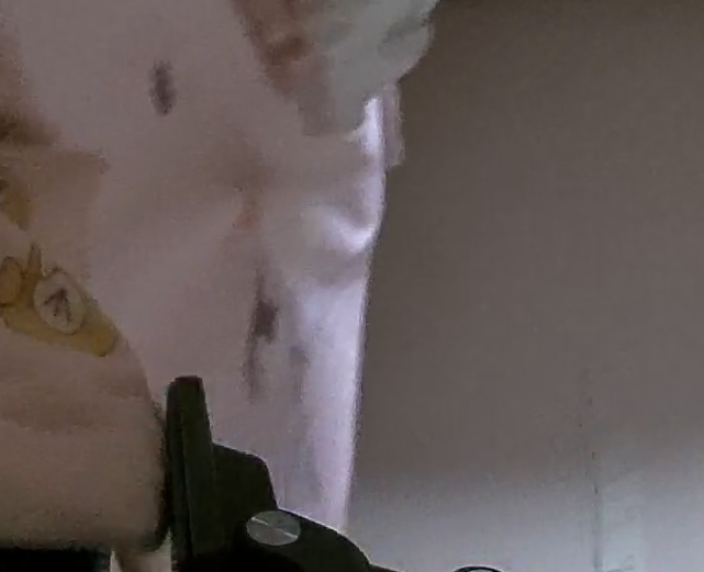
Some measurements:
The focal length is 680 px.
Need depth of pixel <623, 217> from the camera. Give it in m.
~1.208 metres
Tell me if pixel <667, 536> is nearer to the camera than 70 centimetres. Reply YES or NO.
NO
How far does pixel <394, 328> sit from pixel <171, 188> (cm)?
~95.0 centimetres
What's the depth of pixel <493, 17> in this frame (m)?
~1.429 metres
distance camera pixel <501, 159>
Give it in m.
~1.299 metres
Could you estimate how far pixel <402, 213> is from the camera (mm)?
~1298 millimetres
